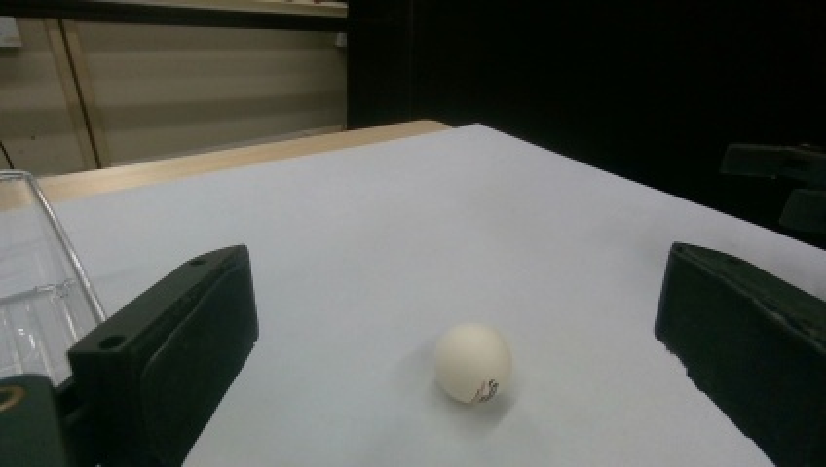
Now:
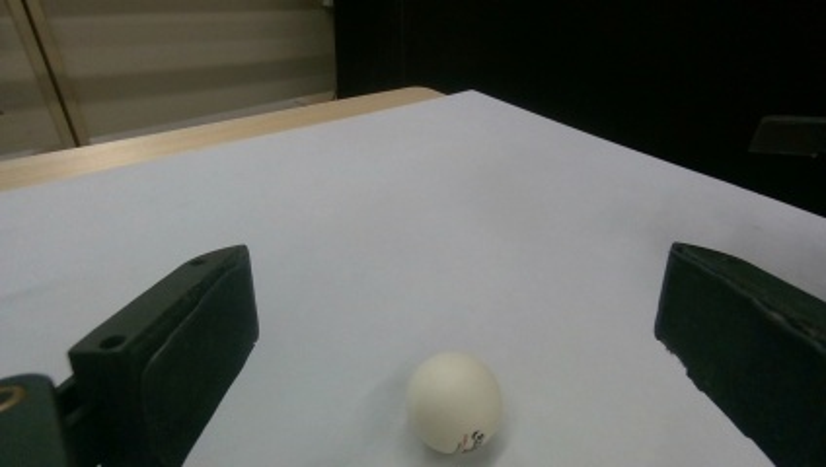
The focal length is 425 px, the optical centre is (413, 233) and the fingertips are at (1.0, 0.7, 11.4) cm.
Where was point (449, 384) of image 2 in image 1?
[471, 344]
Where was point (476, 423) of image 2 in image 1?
[492, 374]
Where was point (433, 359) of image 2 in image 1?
[453, 329]
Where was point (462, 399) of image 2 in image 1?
[481, 355]
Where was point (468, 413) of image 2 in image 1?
[486, 366]
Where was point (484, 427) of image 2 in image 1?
[498, 378]
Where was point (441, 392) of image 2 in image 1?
[464, 350]
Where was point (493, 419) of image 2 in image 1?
[505, 376]
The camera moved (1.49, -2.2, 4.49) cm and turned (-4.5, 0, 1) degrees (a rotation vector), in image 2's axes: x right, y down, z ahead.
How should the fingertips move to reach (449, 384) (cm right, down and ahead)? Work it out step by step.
In image 1: (471, 344)
Lens distortion: small
With the camera's turn undone = (471, 344) rotated by (4.5, 0, -1) degrees = (472, 308)
Disparity in y = 308 - 384 = -76 px
Pixels from centre = 308 - 233 = 75 px
Depth = (focal length * move down - pixels from centre * move ahead) / disparity = (425 * (-2.2) - 75 * 4.49) / (-76) = (-935 - 336.75) / (-76) = -1271.75 / (-76) = 16.7 cm
Right of the camera = (x - centre x) * depth / focal length = (449 - 413) * 16.7 / 425 = 1.4 cm
Down from the camera = (y - centre y) * depth / focal length = (384 - 233) * 16.7 / 425 = 5.9 cm
Offset = (right, down, depth) - fingertips = (1.4, 5.9, 16.7) - (1.0, 0.7, 11.4) = (0.4, 5.2, 5.3) cm
Between the fingers? no
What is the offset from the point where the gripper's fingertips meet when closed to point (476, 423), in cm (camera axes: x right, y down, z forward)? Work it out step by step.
In image 1: (492, 374)
Lens distortion: small
With the camera's turn undone = (492, 374) rotated by (4.5, 0, -1) degrees = (492, 336)
Disparity in y = 336 - 423 = -87 px
Pixels from centre = 336 - 233 = 103 px
Depth = (focal length * move down - pixels from centre * move ahead) / disparity = (425 * (-2.2) - 103 * 4.49) / (-87) = (-935 - 462.47) / (-87) = -1397.47 / (-87) = 16.1 cm
Right of the camera = (x - centre x) * depth / focal length = (476 - 413) * 16.1 / 425 = 2.4 cm
Down from the camera = (y - centre y) * depth / focal length = (423 - 233) * 16.1 / 425 = 7.2 cm
Offset = (right, down, depth) - fingertips = (2.4, 7.2, 16.1) - (1.0, 0.7, 11.4) = (1.4, 6.5, 4.7) cm
Between the fingers? no
